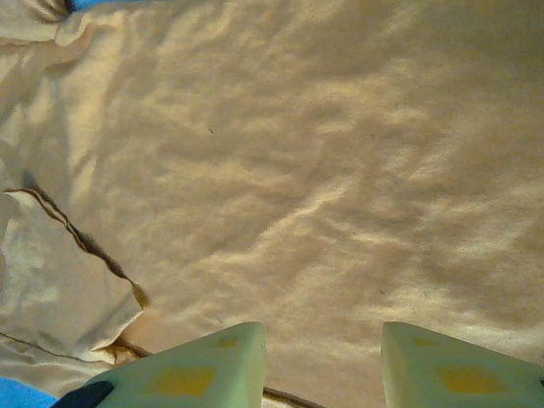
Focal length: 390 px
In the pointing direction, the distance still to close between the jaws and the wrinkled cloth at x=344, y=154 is 4.2 in.
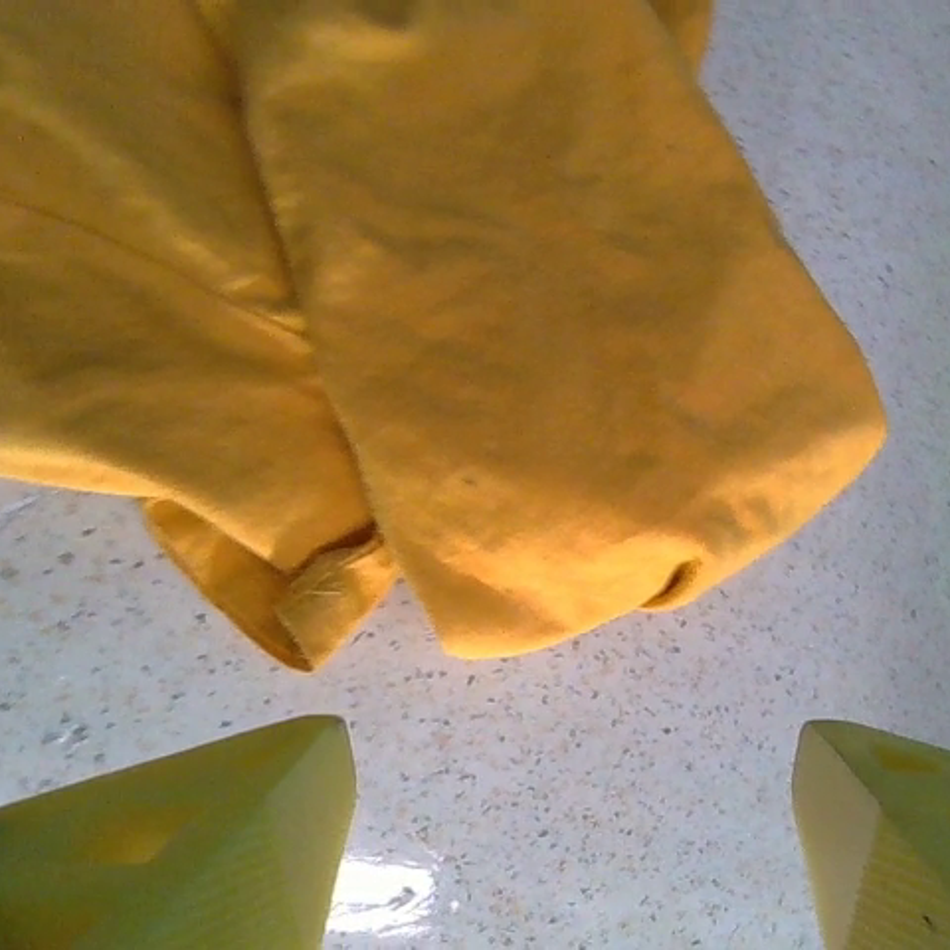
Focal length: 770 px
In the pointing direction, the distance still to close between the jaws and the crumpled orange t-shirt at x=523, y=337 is 6.4 in.
